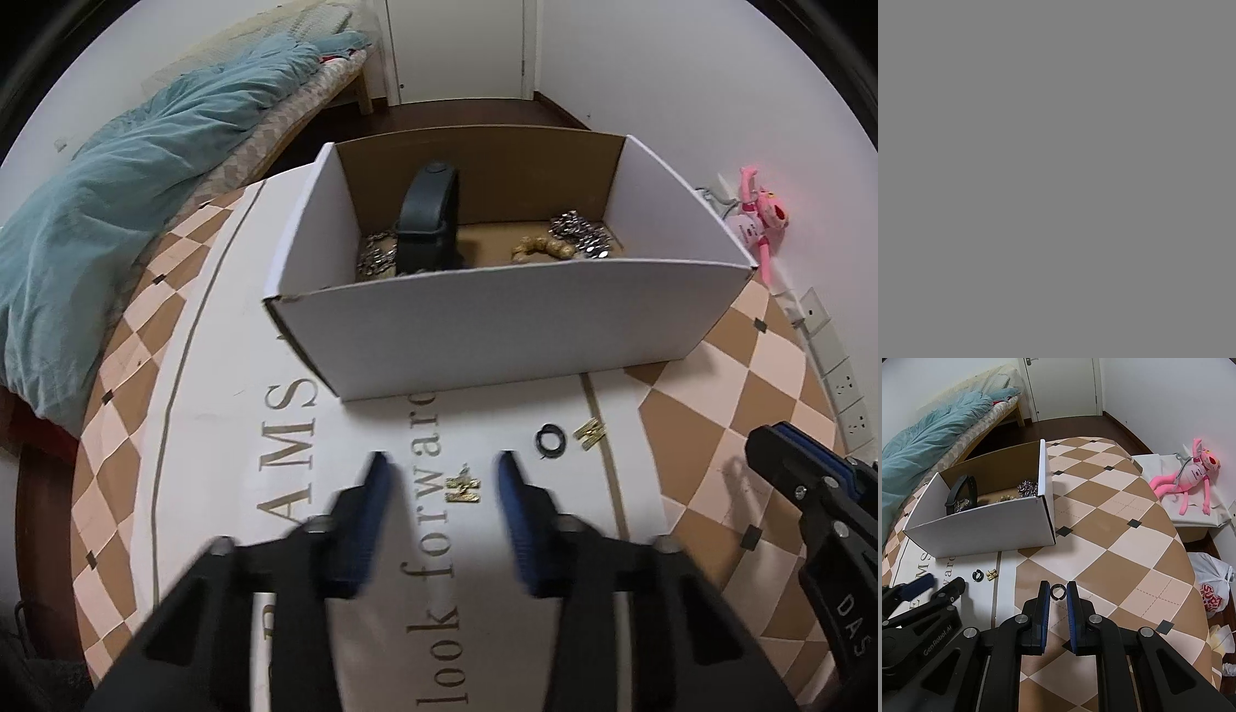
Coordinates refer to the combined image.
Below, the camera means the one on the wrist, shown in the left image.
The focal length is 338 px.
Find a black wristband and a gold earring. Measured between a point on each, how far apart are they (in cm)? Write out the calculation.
Black wristband: at (429, 220), depth ≈ 13.4 cm
Gold earring: at (463, 488), depth ≈ 12.5 cm
Offset in the image plane ≈ 11.1 cm
Depth offset = 13.4 - 12.5 = 0.9 cm
Total distance = √(offset in the image plane² + depth offset²) = √(11.1² + 0.9²) = 11.1 cm
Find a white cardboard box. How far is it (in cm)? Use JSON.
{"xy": [511, 328], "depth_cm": 11.0}
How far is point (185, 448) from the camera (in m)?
0.138
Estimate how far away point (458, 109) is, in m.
1.490
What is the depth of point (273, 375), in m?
0.156
